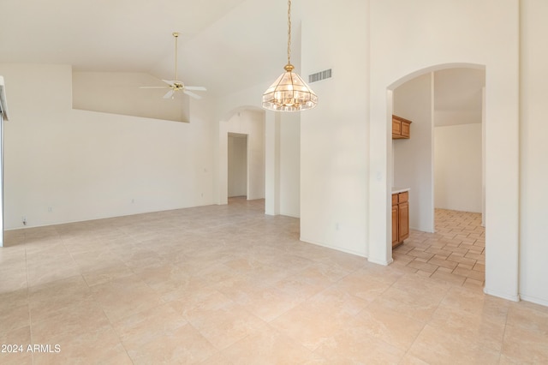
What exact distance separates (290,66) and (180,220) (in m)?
5.04

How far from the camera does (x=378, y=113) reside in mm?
3521

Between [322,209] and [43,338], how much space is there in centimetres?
361

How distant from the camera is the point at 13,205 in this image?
5.51 meters

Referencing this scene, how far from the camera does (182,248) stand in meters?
4.31

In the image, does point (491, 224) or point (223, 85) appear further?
point (223, 85)

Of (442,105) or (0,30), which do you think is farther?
(442,105)

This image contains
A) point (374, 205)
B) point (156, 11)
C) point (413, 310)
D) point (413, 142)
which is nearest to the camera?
point (413, 310)

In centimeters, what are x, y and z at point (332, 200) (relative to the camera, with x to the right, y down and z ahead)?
(96, 30, 417)

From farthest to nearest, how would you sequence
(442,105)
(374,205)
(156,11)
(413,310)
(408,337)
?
(442,105)
(156,11)
(374,205)
(413,310)
(408,337)

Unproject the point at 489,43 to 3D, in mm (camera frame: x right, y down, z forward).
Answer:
(2244, -1450, 2646)

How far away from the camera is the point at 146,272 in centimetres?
330

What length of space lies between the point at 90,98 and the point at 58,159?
75.0 inches

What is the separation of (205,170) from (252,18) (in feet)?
17.6

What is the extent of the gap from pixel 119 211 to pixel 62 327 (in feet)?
18.0

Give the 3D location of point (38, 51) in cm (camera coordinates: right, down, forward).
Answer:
(-466, -258, 502)

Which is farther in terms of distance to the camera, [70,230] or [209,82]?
[209,82]

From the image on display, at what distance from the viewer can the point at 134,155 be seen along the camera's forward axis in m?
7.25

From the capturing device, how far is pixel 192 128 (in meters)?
8.53

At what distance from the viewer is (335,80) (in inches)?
158

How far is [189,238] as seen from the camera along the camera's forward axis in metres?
4.87

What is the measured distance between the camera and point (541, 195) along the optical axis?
8.16 feet

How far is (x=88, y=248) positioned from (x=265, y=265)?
312 centimetres
